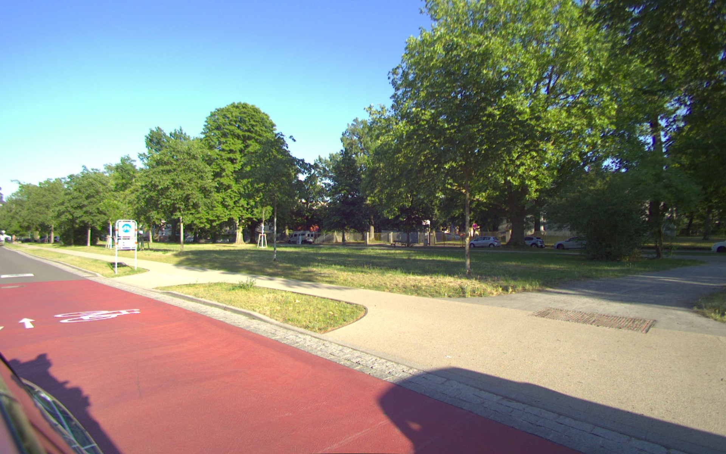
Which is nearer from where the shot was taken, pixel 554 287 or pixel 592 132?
pixel 554 287

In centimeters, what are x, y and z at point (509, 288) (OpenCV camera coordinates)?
(364, 145, 901)

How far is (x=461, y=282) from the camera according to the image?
9686 mm

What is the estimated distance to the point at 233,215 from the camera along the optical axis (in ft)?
158

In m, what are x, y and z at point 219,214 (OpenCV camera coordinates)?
(-17.47, -1.39, 47.99)

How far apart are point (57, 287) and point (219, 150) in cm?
4223

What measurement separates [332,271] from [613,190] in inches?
504

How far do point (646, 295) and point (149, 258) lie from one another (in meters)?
24.7

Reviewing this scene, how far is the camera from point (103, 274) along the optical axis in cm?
1566

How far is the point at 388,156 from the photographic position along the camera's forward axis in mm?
26575

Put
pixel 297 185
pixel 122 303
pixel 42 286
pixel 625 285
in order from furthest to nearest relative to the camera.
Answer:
pixel 297 185 → pixel 42 286 → pixel 625 285 → pixel 122 303

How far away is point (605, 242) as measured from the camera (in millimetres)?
17213

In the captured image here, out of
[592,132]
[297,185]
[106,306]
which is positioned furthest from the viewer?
[592,132]

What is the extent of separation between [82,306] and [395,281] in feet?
23.8

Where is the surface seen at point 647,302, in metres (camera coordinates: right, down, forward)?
(5.42, 1.40, 7.06)

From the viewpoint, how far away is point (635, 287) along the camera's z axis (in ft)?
28.4

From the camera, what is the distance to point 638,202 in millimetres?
15520

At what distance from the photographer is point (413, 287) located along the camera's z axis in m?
9.57

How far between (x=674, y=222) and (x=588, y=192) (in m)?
5.04

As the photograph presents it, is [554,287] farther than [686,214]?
No

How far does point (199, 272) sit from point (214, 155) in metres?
35.2

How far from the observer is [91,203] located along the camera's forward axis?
43785 millimetres
